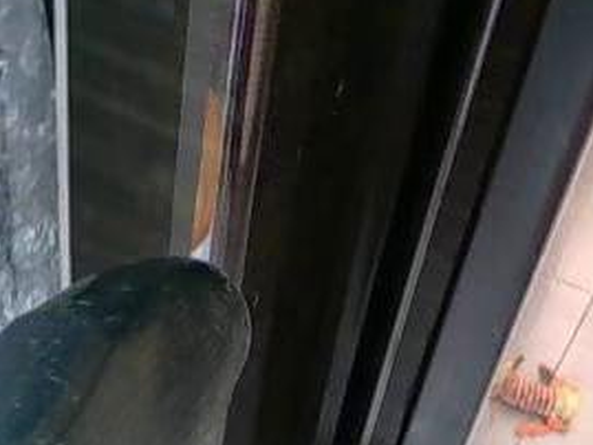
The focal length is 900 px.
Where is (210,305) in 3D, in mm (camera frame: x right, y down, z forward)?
(-9, 9, 98)

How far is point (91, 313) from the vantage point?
0.078 meters

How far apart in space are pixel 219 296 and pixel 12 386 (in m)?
0.034

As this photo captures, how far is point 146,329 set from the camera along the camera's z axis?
80mm

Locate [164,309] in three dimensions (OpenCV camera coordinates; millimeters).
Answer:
(-12, 8, 84)

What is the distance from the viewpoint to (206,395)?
3.86 inches

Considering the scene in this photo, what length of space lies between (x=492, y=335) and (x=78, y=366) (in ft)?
0.366

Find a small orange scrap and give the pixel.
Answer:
[532, 397]

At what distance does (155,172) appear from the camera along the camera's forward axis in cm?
13.1

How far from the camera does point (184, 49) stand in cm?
11.9

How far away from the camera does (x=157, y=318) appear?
0.271ft

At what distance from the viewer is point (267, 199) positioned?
134 millimetres

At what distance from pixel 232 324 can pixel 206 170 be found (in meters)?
0.031

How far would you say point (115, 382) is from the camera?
0.240ft
